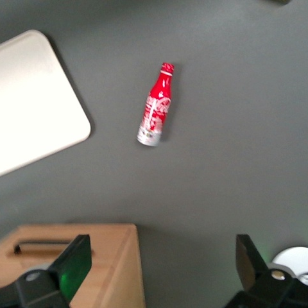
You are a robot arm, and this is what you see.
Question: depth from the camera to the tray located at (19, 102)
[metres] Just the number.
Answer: 0.638

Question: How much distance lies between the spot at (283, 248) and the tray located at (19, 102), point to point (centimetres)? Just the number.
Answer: 80.5

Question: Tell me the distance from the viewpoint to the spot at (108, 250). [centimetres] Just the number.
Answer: 60.1

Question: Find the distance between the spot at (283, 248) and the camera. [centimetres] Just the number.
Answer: 67.3

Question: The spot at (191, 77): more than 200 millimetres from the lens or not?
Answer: Yes

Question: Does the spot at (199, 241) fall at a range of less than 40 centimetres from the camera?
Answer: No

